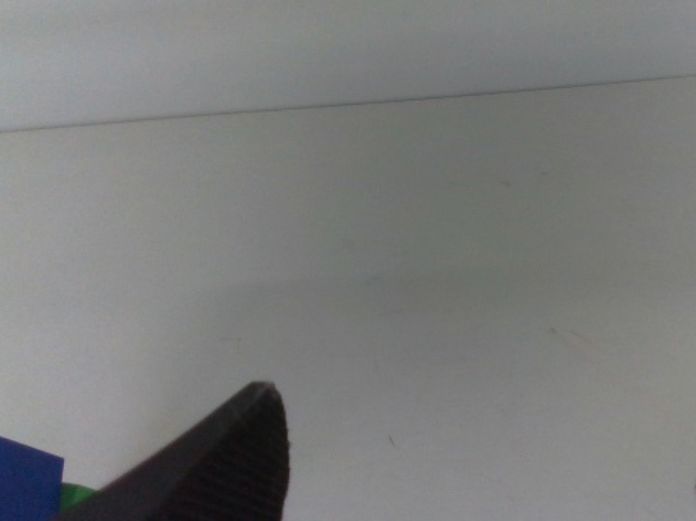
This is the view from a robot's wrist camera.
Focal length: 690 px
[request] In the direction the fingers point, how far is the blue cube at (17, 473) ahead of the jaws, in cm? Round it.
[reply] approx. 18 cm
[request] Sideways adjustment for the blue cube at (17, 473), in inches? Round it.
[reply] 9 in left
